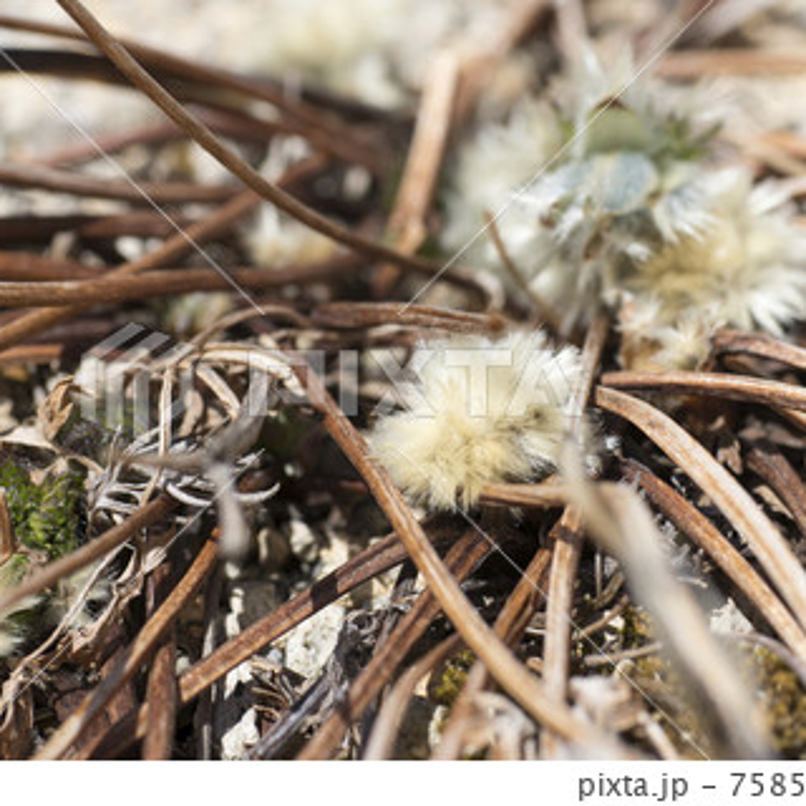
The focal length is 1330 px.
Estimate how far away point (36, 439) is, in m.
0.07
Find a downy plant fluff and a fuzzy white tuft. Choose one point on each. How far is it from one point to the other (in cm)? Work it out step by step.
Downy plant fluff: pixel (630, 217), depth ~ 8.0 cm
Fuzzy white tuft: pixel (479, 416), depth ~ 6.9 cm
Difference in the image plane ~ 1.6 cm
Depth difference = 8.0 - 6.9 = 1.1 cm
Straight-line distance = sqrt(difference in the image plane**2 + depth difference**2) = sqrt(1.6**2 + 1.1**2) = 1.9 cm
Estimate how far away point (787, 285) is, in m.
0.08
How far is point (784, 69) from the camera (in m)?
0.11
